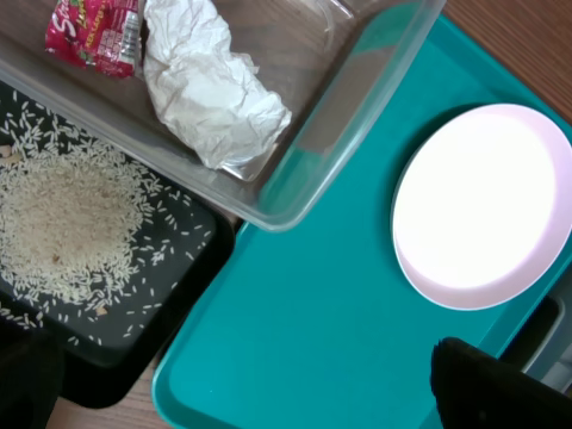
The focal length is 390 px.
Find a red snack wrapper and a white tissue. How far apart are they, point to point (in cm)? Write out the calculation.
Red snack wrapper: pixel (93, 30), depth ≈ 25.8 cm
White tissue: pixel (228, 117), depth ≈ 25.8 cm
Offset across the image ≈ 10.8 cm
Depth offset = 25.8 − 25.8 = 0.0 cm
Total distance = √(offset across the image² + depth offset²) = √(10.8² + 0.0²) = 10.8 cm
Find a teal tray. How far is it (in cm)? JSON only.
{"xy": [299, 352], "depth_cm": 36.5}
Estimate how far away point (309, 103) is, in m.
0.311
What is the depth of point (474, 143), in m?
0.340
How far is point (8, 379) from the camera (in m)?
0.074
